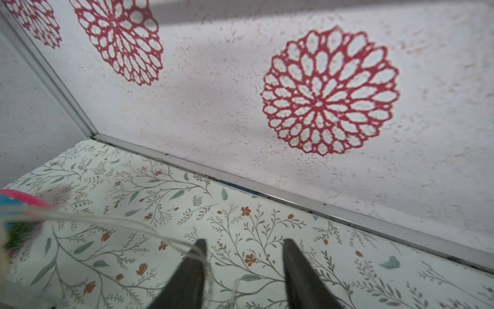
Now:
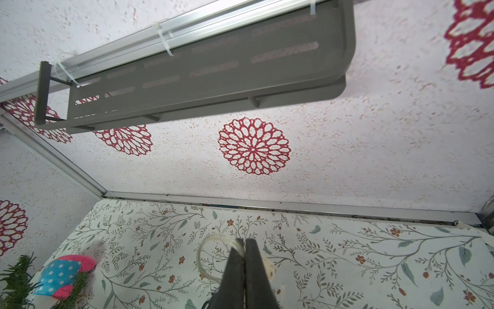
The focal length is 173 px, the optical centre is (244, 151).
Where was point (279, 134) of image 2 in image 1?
[388, 78]
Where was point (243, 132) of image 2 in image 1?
[316, 64]
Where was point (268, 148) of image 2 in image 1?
[349, 106]
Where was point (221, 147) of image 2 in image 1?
[264, 91]
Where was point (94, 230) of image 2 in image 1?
[65, 171]
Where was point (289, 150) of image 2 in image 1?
[387, 116]
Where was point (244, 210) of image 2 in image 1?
[269, 200]
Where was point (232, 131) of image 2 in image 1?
[297, 59]
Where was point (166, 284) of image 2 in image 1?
[132, 275]
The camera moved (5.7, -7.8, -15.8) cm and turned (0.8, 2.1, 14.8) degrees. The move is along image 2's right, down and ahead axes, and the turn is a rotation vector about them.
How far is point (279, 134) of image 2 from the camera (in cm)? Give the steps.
In image 1: (388, 78)
Lens distortion: small, but non-square pixels can throw off triangulation
Depth by eye ~ 35.6 cm
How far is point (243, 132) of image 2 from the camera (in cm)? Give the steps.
In image 1: (316, 64)
Lens distortion: small, but non-square pixels can throw off triangulation
Depth by eye ~ 37.6 cm
